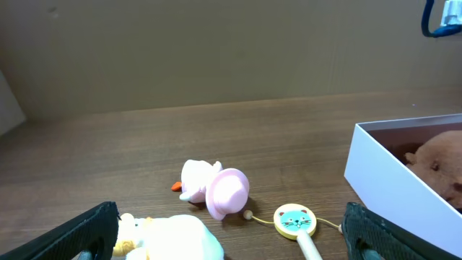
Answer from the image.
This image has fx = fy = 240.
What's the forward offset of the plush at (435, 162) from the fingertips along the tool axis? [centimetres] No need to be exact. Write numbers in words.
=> Sixteen centimetres
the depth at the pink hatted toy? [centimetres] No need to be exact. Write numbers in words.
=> Twenty-eight centimetres
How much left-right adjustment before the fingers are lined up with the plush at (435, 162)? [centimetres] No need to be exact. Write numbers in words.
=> Right twenty-four centimetres
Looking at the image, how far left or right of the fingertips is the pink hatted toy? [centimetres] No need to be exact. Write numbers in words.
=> Left two centimetres
